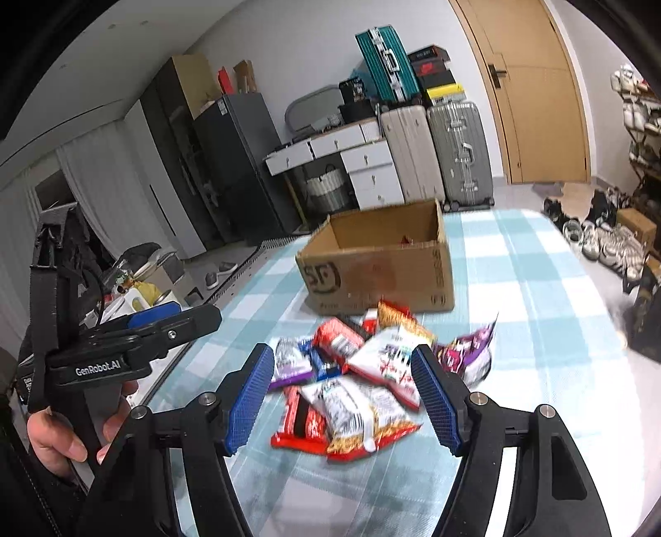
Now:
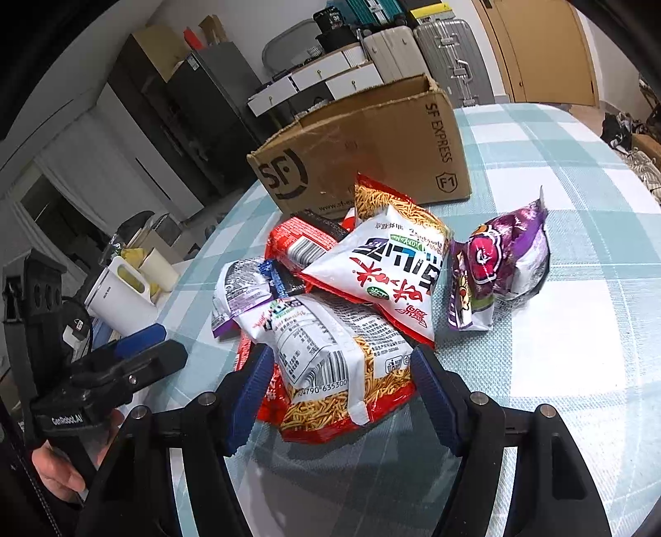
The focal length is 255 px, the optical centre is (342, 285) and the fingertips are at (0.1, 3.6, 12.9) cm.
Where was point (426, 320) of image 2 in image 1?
[415, 394]
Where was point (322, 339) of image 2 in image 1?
[351, 405]
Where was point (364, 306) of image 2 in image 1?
[379, 385]
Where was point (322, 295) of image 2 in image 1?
[353, 377]
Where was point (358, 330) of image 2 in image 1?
[372, 400]
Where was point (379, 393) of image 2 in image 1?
[382, 434]
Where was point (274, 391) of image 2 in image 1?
[319, 429]
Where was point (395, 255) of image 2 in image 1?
[401, 356]
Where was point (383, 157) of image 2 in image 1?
[398, 280]
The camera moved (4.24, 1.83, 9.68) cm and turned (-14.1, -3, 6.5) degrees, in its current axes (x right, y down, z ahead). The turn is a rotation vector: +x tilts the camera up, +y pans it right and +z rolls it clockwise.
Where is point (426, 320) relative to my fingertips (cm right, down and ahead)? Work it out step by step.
In image 1: (415, 394)
Lens distortion: small
Without the rotation = (415, 394) rotated by (14.1, 3, -6.5) degrees = (432, 318)
Shift in x = 432 - 426 = 6 px, too small to triangulate
Depth: about 13.1 cm
Right of the camera: about 4.6 cm
Down from the camera: about 1.9 cm
Offset = (right, down, depth) - fingertips = (4.6, 1.9, 13.1) - (0.1, 3.6, 12.9) = (4.5, -1.7, 0.2) cm
Between the fingers? maybe
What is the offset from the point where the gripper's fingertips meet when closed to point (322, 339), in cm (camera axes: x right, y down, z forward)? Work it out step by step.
In image 1: (351, 405)
Lens distortion: too large to triangulate
Depth: about 11.3 cm
Right of the camera = (x - centre x) * depth / focal length = (322 - 342) * 11.3 / 255 = -0.9 cm
Down from the camera = (y - centre y) * depth / focal length = (339 - 285) * 11.3 / 255 = 2.4 cm
Offset = (right, down, depth) - fingertips = (-0.9, 2.4, 11.3) - (0.1, 3.6, 12.9) = (-1.0, -1.2, -1.6) cm
Between the fingers? maybe
